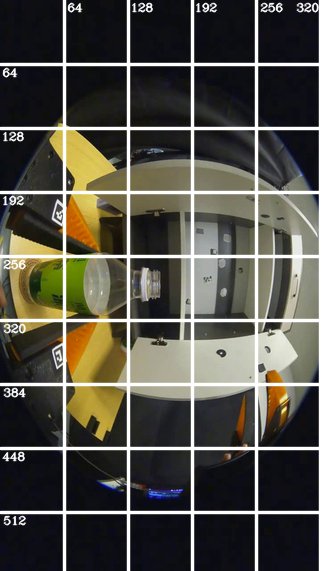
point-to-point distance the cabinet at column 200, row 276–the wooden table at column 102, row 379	679mm.
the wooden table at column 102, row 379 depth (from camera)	421mm.
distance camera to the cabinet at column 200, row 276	677mm.
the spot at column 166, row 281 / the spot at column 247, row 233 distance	550mm.
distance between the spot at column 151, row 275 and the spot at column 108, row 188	215mm.
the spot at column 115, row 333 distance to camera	539mm.
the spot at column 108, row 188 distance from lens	208mm.
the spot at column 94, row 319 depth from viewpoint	128mm.
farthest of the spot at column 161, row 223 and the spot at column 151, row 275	The spot at column 161, row 223.
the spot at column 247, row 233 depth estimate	564mm.
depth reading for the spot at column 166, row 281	683mm.
